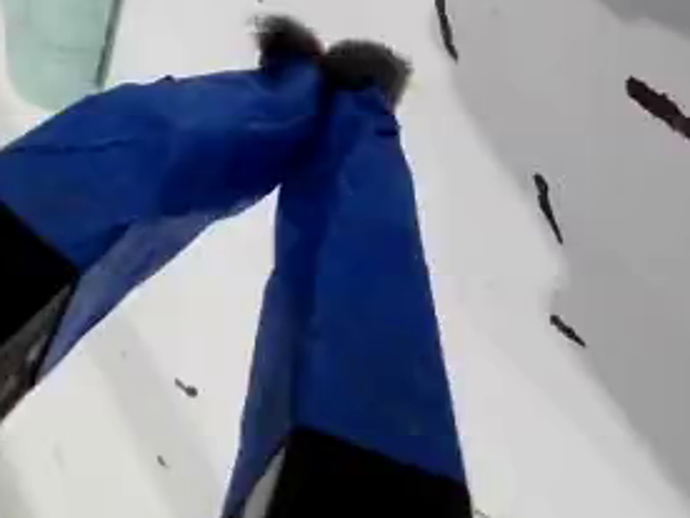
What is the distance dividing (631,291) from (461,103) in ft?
0.14

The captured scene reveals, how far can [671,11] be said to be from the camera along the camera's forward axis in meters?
0.16

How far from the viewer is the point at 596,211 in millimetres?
180

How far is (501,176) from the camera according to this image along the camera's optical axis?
195mm

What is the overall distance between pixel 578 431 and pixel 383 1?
7.8cm

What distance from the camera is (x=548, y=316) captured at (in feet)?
0.64

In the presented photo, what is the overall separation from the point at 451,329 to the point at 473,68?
0.05 m

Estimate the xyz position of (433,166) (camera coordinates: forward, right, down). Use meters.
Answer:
(0.209, 0.015, -0.016)

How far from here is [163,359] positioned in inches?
13.00

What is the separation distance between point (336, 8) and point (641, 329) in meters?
0.08

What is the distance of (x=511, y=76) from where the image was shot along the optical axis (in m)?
0.19

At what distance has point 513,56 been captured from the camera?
0.19 meters

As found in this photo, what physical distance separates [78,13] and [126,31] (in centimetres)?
1.4

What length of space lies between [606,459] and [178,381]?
159 millimetres

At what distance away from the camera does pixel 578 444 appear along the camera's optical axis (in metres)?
0.20

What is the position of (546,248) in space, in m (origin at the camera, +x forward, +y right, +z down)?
(0.191, 0.031, -0.002)

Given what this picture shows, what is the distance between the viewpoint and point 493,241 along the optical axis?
0.657 ft

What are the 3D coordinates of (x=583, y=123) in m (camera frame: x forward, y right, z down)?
(0.178, 0.034, -0.020)
